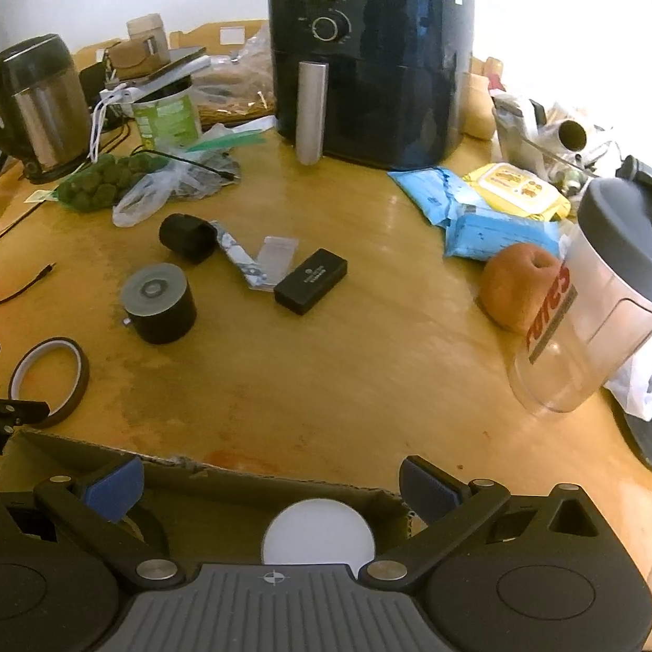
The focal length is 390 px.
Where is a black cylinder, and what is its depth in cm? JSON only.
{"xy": [157, 301], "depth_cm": 30.0}
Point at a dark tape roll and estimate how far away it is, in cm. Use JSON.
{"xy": [58, 414], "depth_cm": 28.7}
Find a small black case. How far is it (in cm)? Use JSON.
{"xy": [320, 272], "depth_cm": 33.3}
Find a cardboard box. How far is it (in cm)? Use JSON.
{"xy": [215, 513], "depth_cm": 23.8}
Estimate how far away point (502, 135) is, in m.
0.380
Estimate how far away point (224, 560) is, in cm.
22.2
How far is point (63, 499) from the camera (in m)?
0.076
